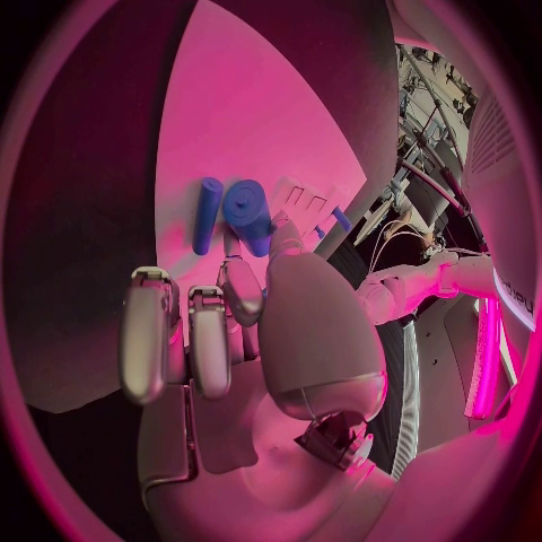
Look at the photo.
Who is nearer to the camera, the point at (x=154, y=219) or the point at (x=190, y=238)? -> the point at (x=154, y=219)
Tell me if the point at (x=202, y=276) is farther away than the point at (x=265, y=116). -> yes
Depth of the point at (x=344, y=199) from the viewer, in mm? -> about 277 millimetres
Give me the depth of the point at (x=190, y=211). Use mm. -> about 98 millimetres
From where this photo was taken, how far away is the point at (x=305, y=213), in mm? -> about 175 millimetres
need distance the point at (x=265, y=116) to the point at (x=202, y=276)
Use mm. -> about 138 millimetres
